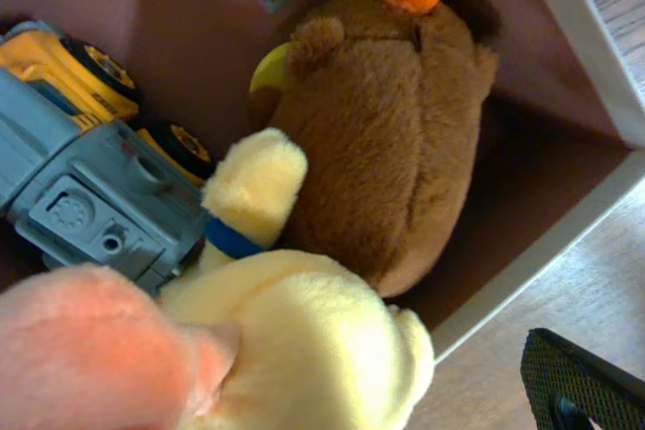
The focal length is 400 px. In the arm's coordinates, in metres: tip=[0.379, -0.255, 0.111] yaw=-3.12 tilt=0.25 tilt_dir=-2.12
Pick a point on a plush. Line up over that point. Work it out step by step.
Plush: pixel (392, 70)
Going straight down, the gripper lands at: (339, 351)
Error right in the picture ~ 0.019 m
Error up in the picture ~ 0.069 m
Picture right, in the arm's axes = (cos(yaw), sin(yaw)) = (cos(-3.12), sin(-3.12)) = (-1.000, -0.022)
Picture up, in the arm's axes = (-sin(yaw), cos(yaw)) = (0.022, -1.000)
Move = error right * picture right + error up * picture up = 0.019 * (-1.000, -0.022) + 0.069 * (0.022, -1.000) = (-0.017, -0.069) m
Goal = tip + move = (0.379, -0.255) + (-0.017, -0.069) = (0.362, -0.324) m
Distance to move = sqrt((-0.017)**2 + (-0.069)**2) = 0.071 m
Lined up already (within 0.02 m)? 0.071 >= 0.02, so no
